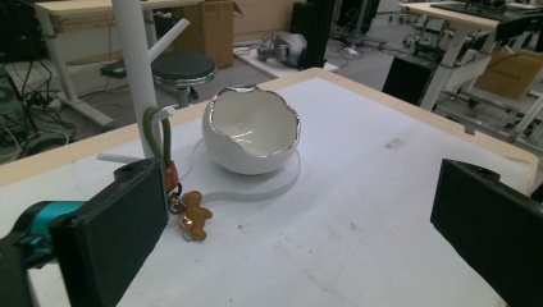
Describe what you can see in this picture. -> A white bowl with a jagged, silvery rim sits on a white-topped table beside a white stand with a strap and a small brown charm hanging from it, with a cluttered workspace behind.
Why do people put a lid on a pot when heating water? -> A lid keeps the heat in, so the water boils faster.
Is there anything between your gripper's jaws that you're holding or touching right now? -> No, your jaws are open and don't appear to be holding anything.
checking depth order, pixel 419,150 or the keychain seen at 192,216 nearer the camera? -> The keychain seen at 192,216
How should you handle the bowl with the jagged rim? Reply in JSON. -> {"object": "white bowl with jagged silvery rim", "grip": "gentle but steady", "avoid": "squeezing hard or knocking the uneven rim", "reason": "it looks like it could be breakable"}
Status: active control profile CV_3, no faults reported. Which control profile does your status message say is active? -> CV_3
